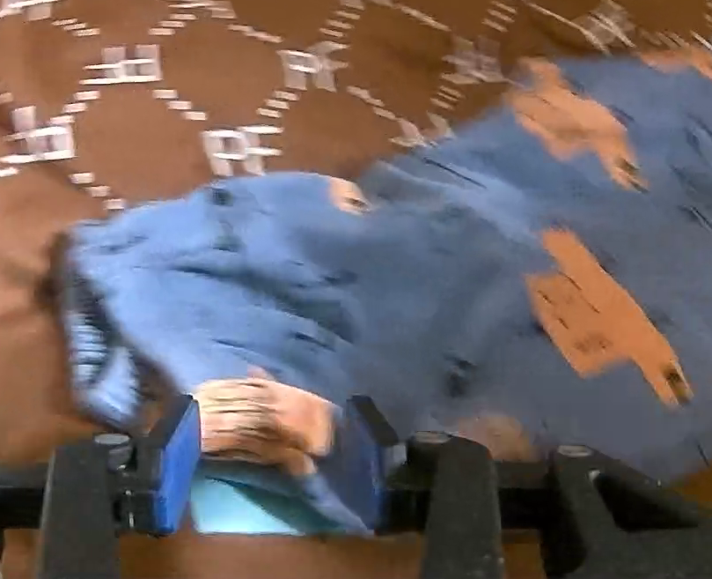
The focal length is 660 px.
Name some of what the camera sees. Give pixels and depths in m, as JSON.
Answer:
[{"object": "brown patterned blanket", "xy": [218, 21], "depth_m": 0.395}]

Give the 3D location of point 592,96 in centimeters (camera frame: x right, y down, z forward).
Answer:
(14.2, -11.0, 35.6)

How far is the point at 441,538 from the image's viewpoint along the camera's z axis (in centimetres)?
7.4

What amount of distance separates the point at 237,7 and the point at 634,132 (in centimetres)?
26.8

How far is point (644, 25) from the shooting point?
391 mm

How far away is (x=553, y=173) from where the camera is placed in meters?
0.34

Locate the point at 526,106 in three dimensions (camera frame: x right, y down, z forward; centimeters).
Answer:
(10.2, -10.5, 36.5)

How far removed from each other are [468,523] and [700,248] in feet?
0.95

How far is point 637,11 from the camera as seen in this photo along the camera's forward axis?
396 millimetres

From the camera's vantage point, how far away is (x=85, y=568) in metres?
0.06

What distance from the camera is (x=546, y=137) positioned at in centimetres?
35.1

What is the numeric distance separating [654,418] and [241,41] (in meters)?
0.32

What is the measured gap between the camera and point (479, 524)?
7.7 cm

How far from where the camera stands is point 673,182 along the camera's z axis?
1.088ft
